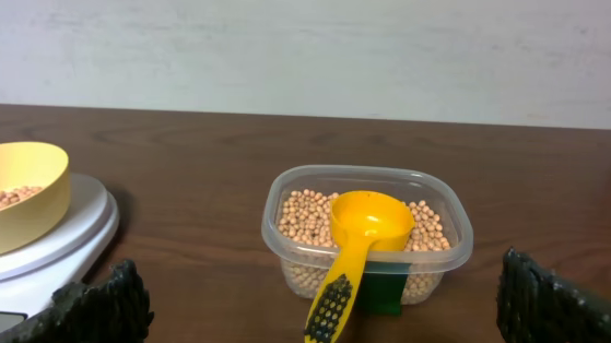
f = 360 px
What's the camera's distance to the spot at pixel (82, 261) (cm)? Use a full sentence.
From where the picture was taken, the spot at pixel (82, 261) is about 29.8 centimeters away.
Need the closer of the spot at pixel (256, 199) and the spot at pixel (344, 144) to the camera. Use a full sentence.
Looking at the spot at pixel (256, 199) and the spot at pixel (344, 144), the camera sits closer to the spot at pixel (256, 199).
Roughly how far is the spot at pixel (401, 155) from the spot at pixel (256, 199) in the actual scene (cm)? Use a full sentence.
The distance separating the spot at pixel (401, 155) and the spot at pixel (256, 199) is roughly 22.8 centimeters.
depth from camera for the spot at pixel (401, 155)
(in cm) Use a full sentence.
The spot at pixel (401, 155) has a depth from the camera of 51.3 centimeters.
